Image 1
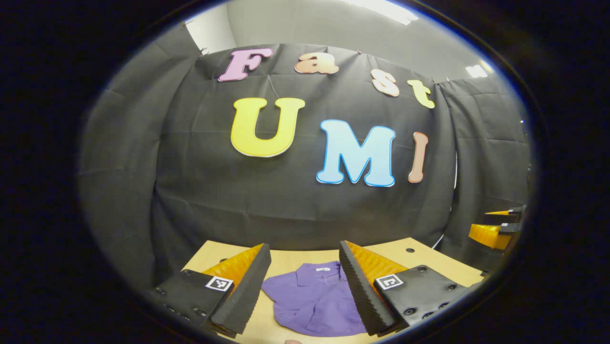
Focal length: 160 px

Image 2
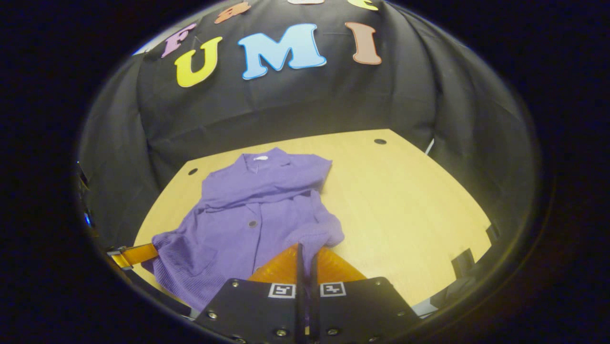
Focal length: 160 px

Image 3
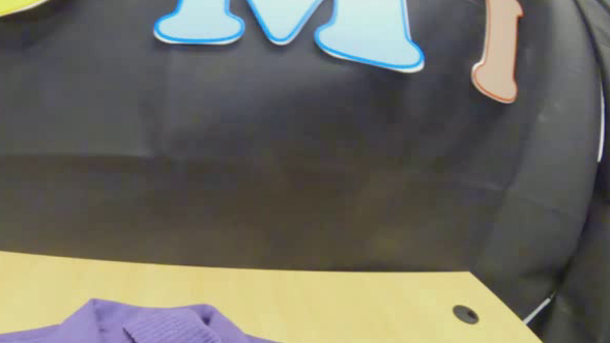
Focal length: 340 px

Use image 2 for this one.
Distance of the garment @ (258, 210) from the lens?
~335 mm
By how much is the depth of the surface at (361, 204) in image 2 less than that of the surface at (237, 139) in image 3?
132 mm
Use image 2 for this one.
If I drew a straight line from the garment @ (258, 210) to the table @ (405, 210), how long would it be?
~340 mm
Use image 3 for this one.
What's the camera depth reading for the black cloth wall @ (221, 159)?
~459 mm
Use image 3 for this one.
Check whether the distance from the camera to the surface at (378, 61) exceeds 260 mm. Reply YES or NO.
YES
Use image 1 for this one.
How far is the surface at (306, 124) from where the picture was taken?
~681 mm
